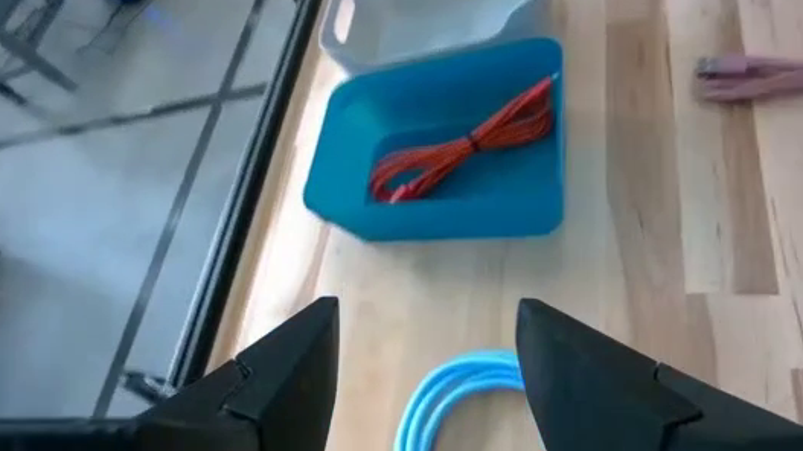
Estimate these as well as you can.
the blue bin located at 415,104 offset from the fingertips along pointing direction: 346 mm.
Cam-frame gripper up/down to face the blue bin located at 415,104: Up.
